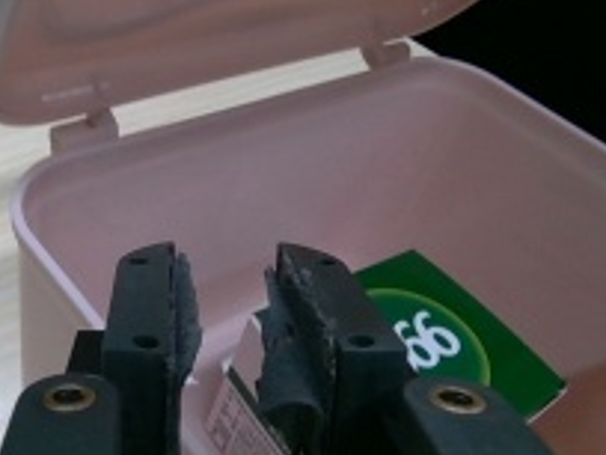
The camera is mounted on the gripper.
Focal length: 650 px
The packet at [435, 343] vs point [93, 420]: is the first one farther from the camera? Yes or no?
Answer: Yes.
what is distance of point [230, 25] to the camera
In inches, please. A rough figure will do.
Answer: About 8 inches.
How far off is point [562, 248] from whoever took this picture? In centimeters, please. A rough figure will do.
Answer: About 29 centimeters.
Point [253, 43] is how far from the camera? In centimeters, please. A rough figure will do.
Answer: About 23 centimeters.
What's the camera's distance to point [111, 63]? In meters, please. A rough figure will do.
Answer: About 0.19 meters.
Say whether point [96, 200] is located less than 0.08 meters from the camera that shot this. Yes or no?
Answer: No.
